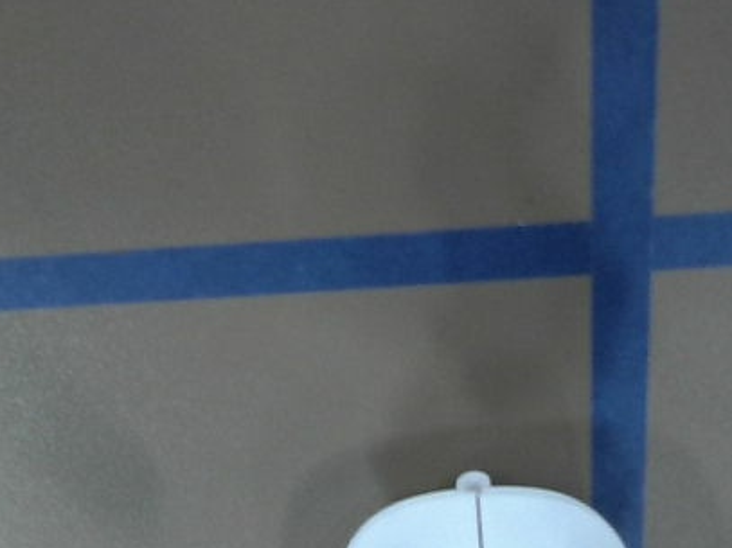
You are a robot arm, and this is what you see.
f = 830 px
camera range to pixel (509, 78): 5 inches
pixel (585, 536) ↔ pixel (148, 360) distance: 3 inches
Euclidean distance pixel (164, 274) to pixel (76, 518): 2 inches
